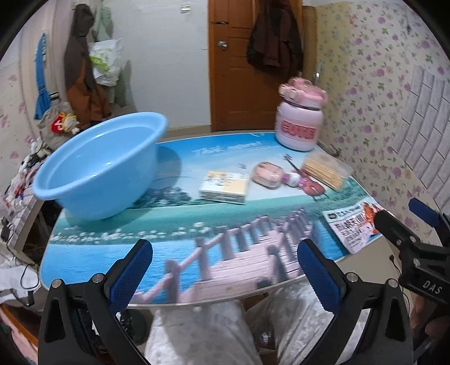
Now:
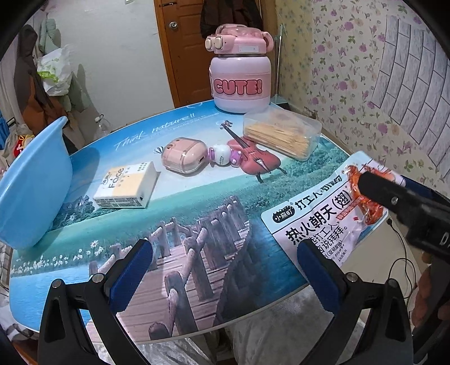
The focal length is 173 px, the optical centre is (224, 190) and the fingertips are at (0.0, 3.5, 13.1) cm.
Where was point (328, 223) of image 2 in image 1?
[353, 227]
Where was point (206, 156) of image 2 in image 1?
[283, 178]
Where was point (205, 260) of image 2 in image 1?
[290, 239]
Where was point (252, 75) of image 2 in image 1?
[310, 124]
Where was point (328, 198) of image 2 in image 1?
[353, 215]
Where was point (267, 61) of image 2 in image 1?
[321, 114]
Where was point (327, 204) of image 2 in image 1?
[353, 218]
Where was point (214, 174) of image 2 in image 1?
[287, 191]
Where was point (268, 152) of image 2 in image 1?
[317, 182]
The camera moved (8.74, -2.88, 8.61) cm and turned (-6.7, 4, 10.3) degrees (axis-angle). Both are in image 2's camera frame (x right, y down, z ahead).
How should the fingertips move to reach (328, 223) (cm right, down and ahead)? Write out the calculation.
Match in image 1: (353, 227)
Lens distortion: large, but it has little effect on this depth
With the camera's turn undone = (353, 227) rotated by (6.7, -4, -10.3) degrees = (336, 184)
Shift in y = 184 - 223 = -39 px
Pixels from centre = 184 - 190 = -6 px
Depth = (focal length * move down - pixels from centre * move ahead) / shift = (173 * (-2.88) - (-6) * 8.61) / (-39) = (-498.24 - (-51.66)) / (-39) = -446.58 / (-39) = 11.5 cm
Right of the camera ≈ 8.0 cm
Down from the camera ≈ 2.5 cm
Offset = (right, down, depth) - fingertips = (8.0, 2.5, 11.5) - (0.0, 3.5, 13.1) = (8.0, -1.0, -1.6) cm
Between the fingers? no
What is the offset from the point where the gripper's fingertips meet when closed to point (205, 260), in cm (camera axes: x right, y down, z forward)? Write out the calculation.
Match in image 1: (290, 239)
Lens distortion: too large to triangulate
Depth ≈ 11.9 cm
Right of the camera ≈ -1.4 cm
Down from the camera ≈ 5.2 cm
Offset = (right, down, depth) - fingertips = (-1.4, 5.2, 11.9) - (0.0, 3.5, 13.1) = (-1.4, 1.7, -1.2) cm
Between the fingers? maybe
